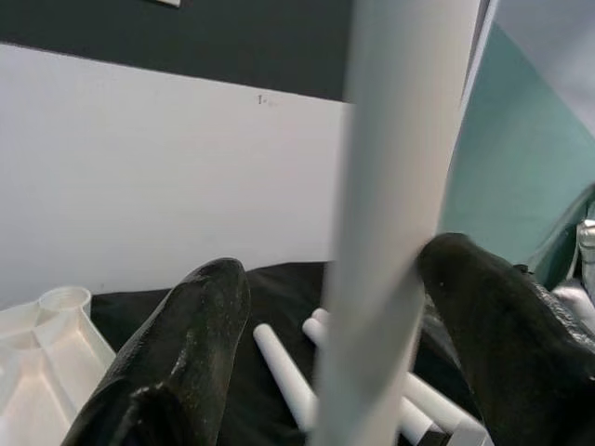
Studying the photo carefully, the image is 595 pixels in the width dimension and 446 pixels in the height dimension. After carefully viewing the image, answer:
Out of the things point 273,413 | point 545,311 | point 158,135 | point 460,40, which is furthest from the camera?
point 158,135

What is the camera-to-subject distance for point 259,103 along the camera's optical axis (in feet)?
1.98

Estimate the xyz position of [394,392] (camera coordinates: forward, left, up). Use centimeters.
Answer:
(10.9, -2.7, -5.0)

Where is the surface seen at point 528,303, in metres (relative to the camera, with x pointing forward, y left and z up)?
(0.066, -0.040, -0.015)

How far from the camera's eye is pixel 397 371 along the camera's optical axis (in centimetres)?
10.7

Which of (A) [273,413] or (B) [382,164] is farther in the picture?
(A) [273,413]

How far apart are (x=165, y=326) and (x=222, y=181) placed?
0.57m

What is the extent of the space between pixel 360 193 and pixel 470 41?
0.05 metres

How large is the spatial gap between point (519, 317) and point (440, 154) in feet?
0.15

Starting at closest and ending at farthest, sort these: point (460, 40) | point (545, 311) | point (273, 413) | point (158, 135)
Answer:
point (545, 311) < point (460, 40) < point (273, 413) < point (158, 135)

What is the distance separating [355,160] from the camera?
0.10m

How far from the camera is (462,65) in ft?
0.30

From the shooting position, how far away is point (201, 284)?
0.08 meters

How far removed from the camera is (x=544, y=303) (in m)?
0.07

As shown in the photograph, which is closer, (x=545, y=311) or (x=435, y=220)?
(x=545, y=311)

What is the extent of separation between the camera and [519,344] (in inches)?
2.53

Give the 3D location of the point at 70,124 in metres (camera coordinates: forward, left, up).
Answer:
(0.481, 0.299, 0.124)

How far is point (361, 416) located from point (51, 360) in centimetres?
41.1

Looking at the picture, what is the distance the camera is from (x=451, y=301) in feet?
0.28

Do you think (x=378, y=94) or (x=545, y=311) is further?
(x=378, y=94)

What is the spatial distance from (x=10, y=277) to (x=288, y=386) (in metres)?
0.41

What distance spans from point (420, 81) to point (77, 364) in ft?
1.47

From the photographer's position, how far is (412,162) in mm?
93
